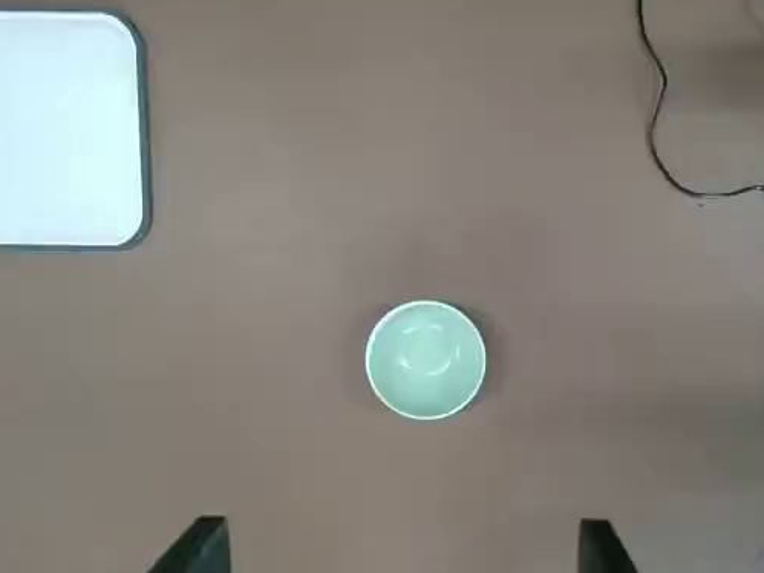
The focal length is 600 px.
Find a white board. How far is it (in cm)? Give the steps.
Pixel: (46, 127)
Endpoints: (48, 11), (48, 245)
Size in pixels = 245 - 11 = 234 px
Actual size: about 24.1 cm
Depth = focal length * actual size / size in pixels = 600 * 24.1 / 234 = 61.8 cm
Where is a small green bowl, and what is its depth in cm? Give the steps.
Pixel: (424, 351)
Endpoints: (366, 360), (486, 360)
Size in pixels = 486 - 366 = 120 px
Actual size: about 12.3 cm
Depth = focal length * actual size / size in pixels = 600 * 12.3 / 120 = 61.5 cm
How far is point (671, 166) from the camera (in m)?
0.613
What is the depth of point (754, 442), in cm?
64.5
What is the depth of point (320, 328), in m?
0.648
